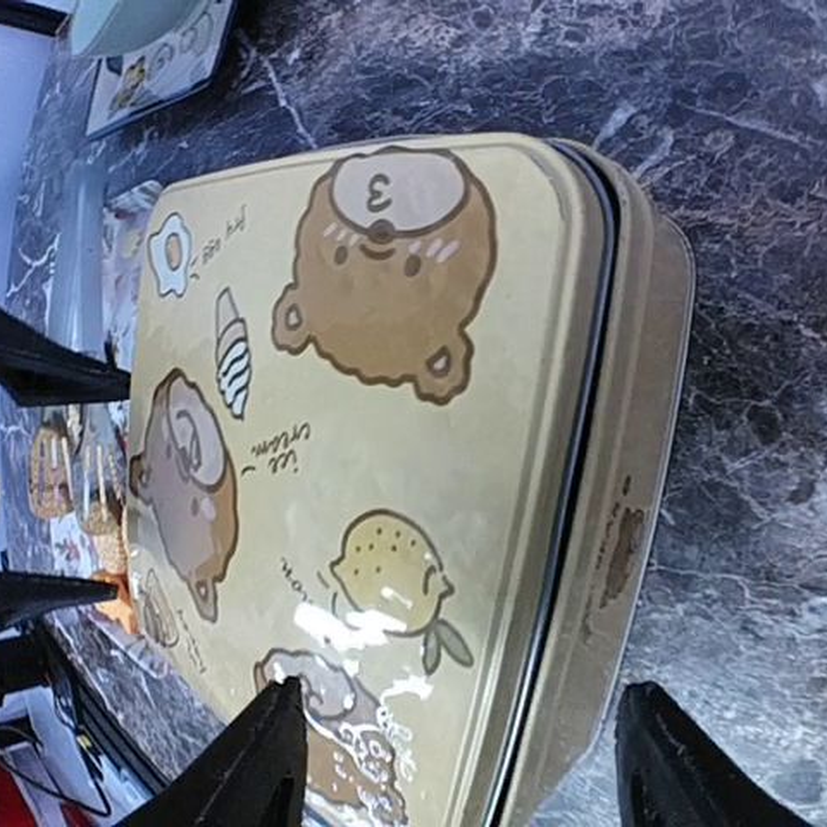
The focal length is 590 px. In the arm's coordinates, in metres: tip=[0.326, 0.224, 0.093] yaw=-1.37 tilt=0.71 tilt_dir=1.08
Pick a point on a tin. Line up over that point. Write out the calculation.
Tin: at (407, 429)
Going straight down, the gripper lands at: (500, 685)
Error right in the image ≈ -0.022 m
Error up in the image ≈ 0.048 m
Image right, in the arm's axes = (cos(yaw), sin(yaw)) = (cos(-1.37), sin(-1.37)) = (0.199, -0.980)
Image up, in the arm's axes = (-sin(yaw), cos(yaw)) = (0.980, 0.199)
Move = error right × image right + error up × image up = -0.022 × (0.199, -0.980) + 0.048 × (0.980, 0.199) = (0.043, 0.031) m
Target = tip + move = (0.326, 0.224) + (0.043, 0.031) = (0.369, 0.255) m
Length of the move = √(0.043² + 0.031²) = 0.053 m
Lined up before the move (within 0.02 m)? 0.053 ≥ 0.02, so no
